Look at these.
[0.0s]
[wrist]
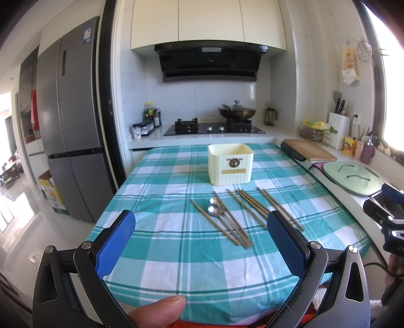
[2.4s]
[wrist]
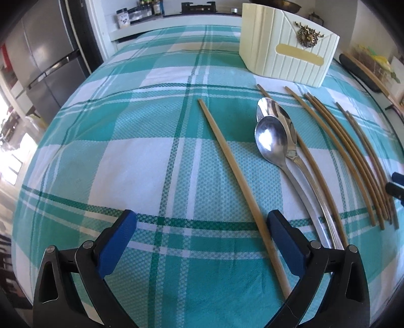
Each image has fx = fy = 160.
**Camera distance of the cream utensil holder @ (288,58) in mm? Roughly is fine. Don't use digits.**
One hundred seventy-three millimetres.

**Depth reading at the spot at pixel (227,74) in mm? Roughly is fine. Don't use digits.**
Two hundred thirteen millimetres.

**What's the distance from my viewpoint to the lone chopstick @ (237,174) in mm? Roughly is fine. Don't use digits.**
One hundred twenty-eight millimetres.

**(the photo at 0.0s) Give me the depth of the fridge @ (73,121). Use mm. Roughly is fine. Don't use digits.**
Eight hundred forty-five millimetres.

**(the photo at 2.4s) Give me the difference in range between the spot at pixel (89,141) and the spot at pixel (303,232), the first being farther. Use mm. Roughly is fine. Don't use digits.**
Fifty-four millimetres.

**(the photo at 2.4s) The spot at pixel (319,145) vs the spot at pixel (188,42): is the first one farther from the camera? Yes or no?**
No.

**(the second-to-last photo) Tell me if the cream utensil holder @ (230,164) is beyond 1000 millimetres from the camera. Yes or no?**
No.

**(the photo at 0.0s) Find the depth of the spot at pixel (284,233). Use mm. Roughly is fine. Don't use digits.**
Seventy-nine millimetres.

